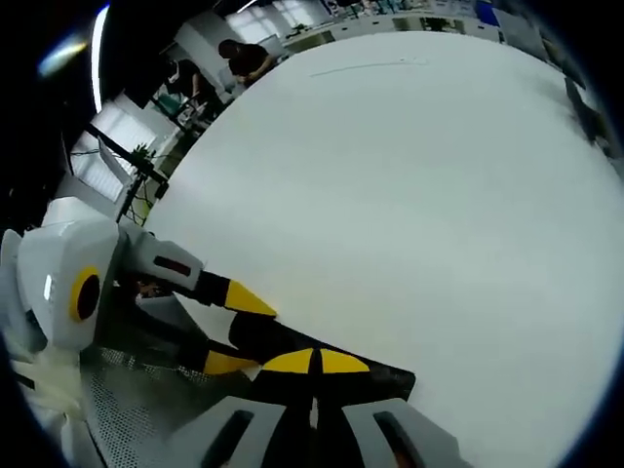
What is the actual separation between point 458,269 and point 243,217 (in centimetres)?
23.1

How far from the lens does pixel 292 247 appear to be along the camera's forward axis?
188mm

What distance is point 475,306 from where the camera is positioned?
102mm

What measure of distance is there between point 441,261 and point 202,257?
27.4 cm

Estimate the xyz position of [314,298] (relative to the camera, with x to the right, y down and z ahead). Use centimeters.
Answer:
(0.1, 3.8, 15.8)

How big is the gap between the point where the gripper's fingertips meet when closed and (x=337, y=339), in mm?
14

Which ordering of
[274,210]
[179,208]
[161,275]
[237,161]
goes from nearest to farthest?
[161,275], [274,210], [237,161], [179,208]

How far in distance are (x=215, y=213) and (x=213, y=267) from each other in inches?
3.71

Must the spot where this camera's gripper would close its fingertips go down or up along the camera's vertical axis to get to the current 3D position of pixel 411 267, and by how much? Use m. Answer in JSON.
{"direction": "up", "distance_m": 0.043}

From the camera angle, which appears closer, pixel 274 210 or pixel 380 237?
pixel 380 237

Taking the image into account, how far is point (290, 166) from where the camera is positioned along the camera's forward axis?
0.792 ft

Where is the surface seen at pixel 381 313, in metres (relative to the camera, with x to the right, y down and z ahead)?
(0.047, 0.043, 0.131)

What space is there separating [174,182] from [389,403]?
0.702m

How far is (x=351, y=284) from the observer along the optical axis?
0.150 meters

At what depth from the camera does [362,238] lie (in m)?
0.160

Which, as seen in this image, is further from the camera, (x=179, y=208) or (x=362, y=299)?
(x=179, y=208)

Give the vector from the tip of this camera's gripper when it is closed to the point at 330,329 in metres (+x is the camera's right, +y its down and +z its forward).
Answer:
(0.001, 0.002, 0.015)

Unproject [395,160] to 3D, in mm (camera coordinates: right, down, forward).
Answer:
(79, -88, 175)

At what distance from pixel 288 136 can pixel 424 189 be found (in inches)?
8.66

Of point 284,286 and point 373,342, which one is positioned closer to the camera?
point 373,342

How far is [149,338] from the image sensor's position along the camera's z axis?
9.4cm

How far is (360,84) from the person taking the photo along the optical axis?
26.9cm

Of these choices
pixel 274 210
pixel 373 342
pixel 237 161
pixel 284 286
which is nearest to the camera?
pixel 373 342

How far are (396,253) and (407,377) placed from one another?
0.284 ft

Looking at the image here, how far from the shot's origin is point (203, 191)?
0.343m

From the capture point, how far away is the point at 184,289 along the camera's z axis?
0.366ft

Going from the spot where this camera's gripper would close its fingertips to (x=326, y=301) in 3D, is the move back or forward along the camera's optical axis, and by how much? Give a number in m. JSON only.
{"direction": "forward", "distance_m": 0.025}
